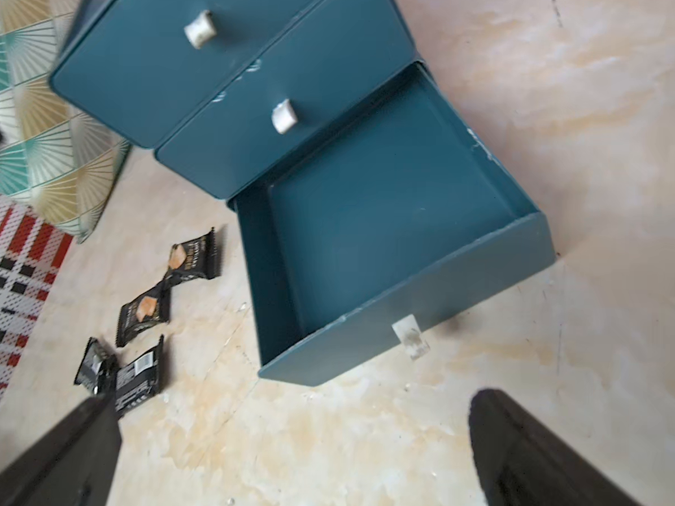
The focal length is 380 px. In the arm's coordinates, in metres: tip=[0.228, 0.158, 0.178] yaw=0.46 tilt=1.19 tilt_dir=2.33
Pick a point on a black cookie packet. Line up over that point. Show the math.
Black cookie packet: at (144, 313)
Spot straight below the gripper: (477, 467)
Offset right in the image ≈ -0.314 m
Offset up in the image ≈ 0.144 m
Image right, in the arm's axes = (cos(yaw), sin(yaw)) = (cos(0.46), sin(0.46)) = (0.896, 0.444)
Image up, in the arm's axes = (-sin(yaw), cos(yaw)) = (-0.444, 0.896)
Move = offset right × image right + offset up × image up = -0.314 × (0.896, 0.444) + 0.144 × (-0.444, 0.896) = (-0.345, -0.010) m
New position = tip + move = (0.228, 0.158) + (-0.345, -0.010) = (-0.117, 0.148) m
Distance to move = √((-0.345)² + (-0.010)²) = 0.345 m
Lined up before the move (within 0.02 m)? 0.345 ≥ 0.02, so no
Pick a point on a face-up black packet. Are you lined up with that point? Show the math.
Face-up black packet: at (193, 256)
Spot straight below the gripper: (477, 467)
Offset right in the image ≈ -0.239 m
Offset up in the image ≈ 0.187 m
Image right, in the arm's axes = (cos(yaw), sin(yaw)) = (cos(0.46), sin(0.46)) = (0.896, 0.444)
Image up, in the arm's axes = (-sin(yaw), cos(yaw)) = (-0.444, 0.896)
Move = offset right × image right + offset up × image up = -0.239 × (0.896, 0.444) + 0.187 × (-0.444, 0.896) = (-0.297, 0.061) m
New position = tip + move = (0.228, 0.158) + (-0.297, 0.061) = (-0.069, 0.219) m
Distance to move = √((-0.297)² + 0.061²) = 0.303 m
Lined up (within 0.02 m)? 0.303 ≥ 0.02, so no
